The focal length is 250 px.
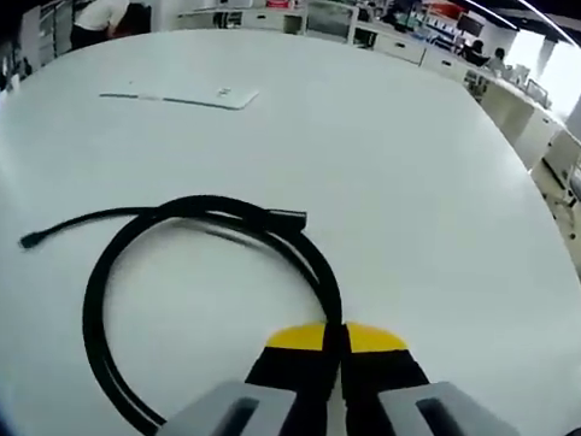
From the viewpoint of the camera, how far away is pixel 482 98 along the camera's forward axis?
2.235 metres

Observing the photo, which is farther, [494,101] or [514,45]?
[514,45]

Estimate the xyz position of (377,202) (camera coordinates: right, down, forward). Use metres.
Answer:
(0.069, -0.012, 0.193)

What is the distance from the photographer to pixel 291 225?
15.1cm

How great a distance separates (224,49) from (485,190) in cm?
58.0

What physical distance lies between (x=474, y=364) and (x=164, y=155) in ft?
0.945

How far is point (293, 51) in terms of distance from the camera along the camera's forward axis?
50.4 cm

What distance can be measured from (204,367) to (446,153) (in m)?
0.324

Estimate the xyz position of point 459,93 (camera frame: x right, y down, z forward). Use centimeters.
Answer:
(44.5, -34.7, 52.3)

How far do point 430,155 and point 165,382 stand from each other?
12.42 inches

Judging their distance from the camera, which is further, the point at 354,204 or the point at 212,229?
the point at 354,204

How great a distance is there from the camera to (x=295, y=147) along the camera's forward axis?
0.232 meters

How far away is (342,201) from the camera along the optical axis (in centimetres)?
19.1

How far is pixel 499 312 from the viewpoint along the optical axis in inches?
5.13

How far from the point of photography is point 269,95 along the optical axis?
12.11 inches

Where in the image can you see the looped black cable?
(195, 213)

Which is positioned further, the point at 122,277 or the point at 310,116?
the point at 310,116

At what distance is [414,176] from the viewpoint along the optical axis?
223 millimetres
